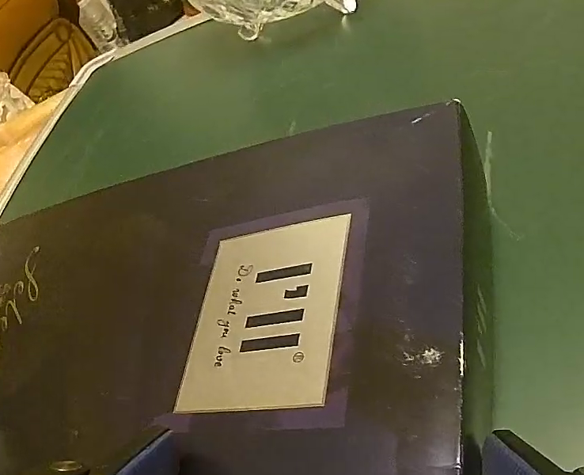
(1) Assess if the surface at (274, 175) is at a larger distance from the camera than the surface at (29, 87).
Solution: no
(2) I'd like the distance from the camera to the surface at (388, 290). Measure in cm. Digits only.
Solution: 15.1
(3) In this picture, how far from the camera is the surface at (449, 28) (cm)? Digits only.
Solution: 33.6
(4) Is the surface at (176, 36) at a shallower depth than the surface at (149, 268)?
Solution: no
